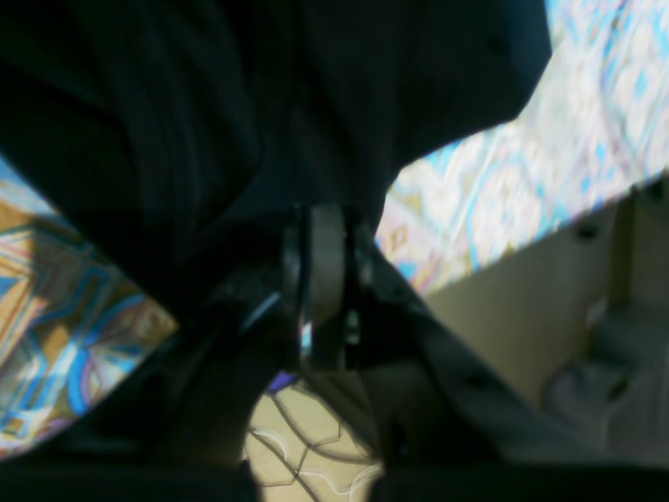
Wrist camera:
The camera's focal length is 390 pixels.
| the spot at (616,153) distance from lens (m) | 0.321 |
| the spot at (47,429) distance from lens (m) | 0.158 |
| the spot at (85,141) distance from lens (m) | 0.139 |
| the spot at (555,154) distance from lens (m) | 0.288 |
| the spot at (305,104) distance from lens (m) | 0.180 |
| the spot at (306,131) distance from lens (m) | 0.183 |
